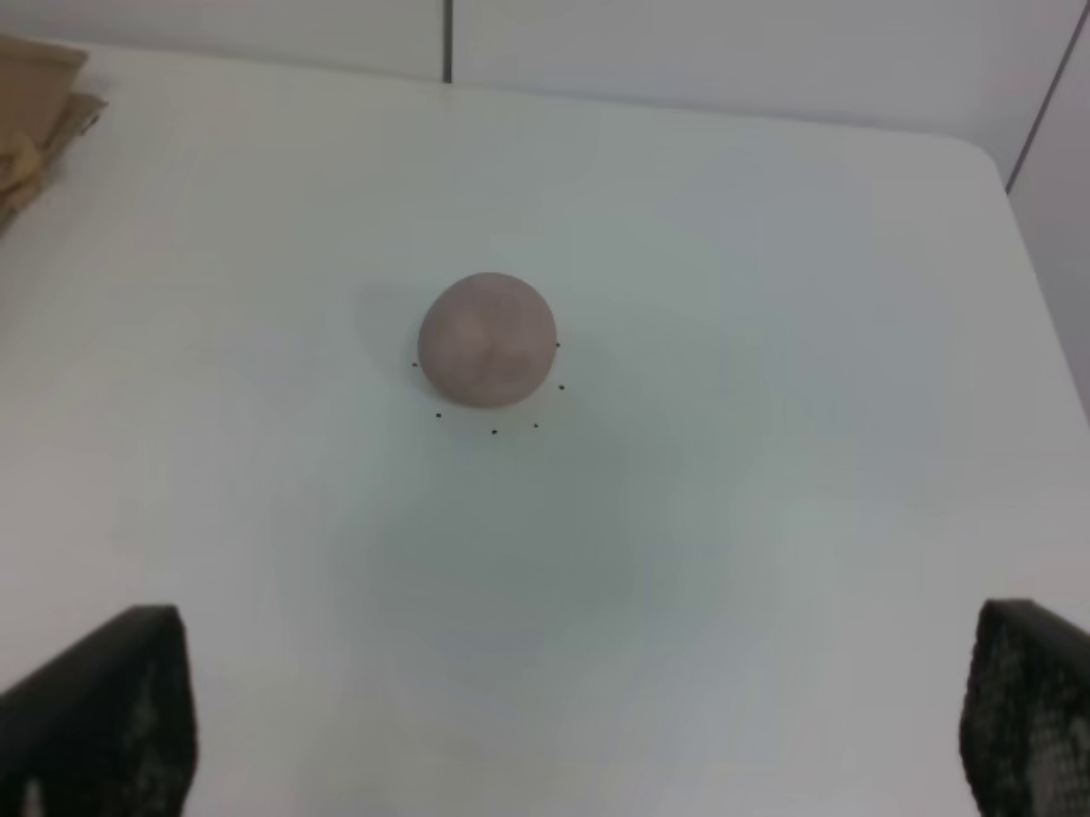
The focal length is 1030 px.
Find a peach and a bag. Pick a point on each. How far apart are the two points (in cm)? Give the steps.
Peach: at (491, 337), depth ≈ 47.9 cm
Bag: at (34, 102), depth ≈ 57.6 cm
Offset in the image plane ≈ 28.9 cm
Depth offset = 57.6 - 47.9 = 9.7 cm
Distance = sqrt(offset in the image plane^2 + depth offset^2) = sqrt(28.9^2 + 9.7^2) = 30.5 cm
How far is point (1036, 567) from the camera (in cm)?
45.8
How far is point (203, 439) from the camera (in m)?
0.476
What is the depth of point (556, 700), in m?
0.402
